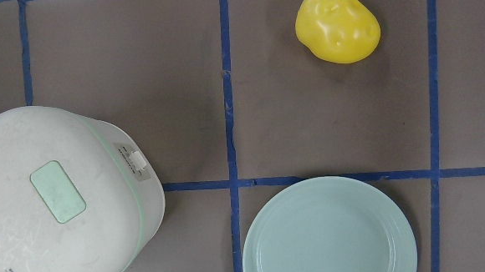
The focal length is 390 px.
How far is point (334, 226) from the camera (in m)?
0.469
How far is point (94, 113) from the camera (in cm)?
47.8
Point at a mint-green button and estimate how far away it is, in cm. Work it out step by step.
Position in the image: (51, 180)
Opposite edges: (41, 166), (74, 216)
Size in the image = √((74 - 41)² + (216 - 166)²) = 60 px
Physical size ≈ 4.5 cm
Depth = focal length × physical size / size in the image = 390 × 4.5 / 60 = 29.2 cm
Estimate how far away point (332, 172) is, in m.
0.471
